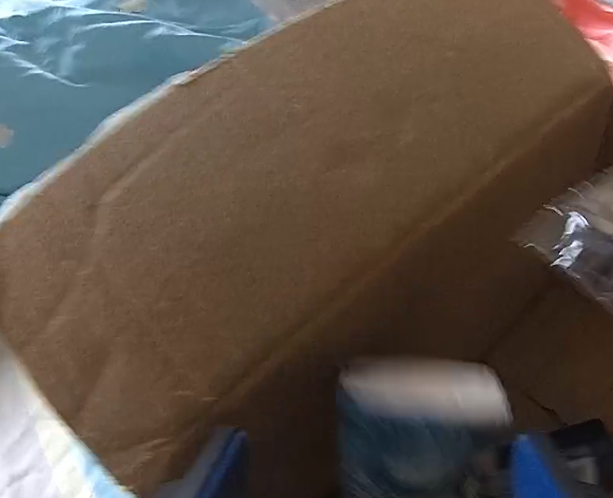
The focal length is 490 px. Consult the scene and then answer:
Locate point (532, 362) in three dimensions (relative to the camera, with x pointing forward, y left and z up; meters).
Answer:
(0.253, -0.129, -0.063)

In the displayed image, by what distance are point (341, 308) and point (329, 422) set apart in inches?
2.18

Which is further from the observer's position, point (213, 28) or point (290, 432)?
point (213, 28)

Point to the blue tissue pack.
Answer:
(420, 459)

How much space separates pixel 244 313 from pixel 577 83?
150mm

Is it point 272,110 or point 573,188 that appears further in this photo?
point 573,188

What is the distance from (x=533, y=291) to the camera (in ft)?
0.837

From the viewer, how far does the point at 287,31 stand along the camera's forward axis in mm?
144

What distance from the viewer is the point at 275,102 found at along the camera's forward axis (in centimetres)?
13.8

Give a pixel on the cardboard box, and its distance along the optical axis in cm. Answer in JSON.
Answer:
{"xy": [281, 213], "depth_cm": 13.1}

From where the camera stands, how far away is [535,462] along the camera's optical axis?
0.090 meters

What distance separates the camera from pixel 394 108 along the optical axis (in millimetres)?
144

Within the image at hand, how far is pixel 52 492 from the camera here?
27.4cm

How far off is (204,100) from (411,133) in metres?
0.062

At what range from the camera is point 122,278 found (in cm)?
12.2

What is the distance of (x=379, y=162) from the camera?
13.9 centimetres

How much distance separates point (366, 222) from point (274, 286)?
0.102ft

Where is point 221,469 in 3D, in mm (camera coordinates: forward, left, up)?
(94, 19, -45)

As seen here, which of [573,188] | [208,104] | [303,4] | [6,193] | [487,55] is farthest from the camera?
[303,4]
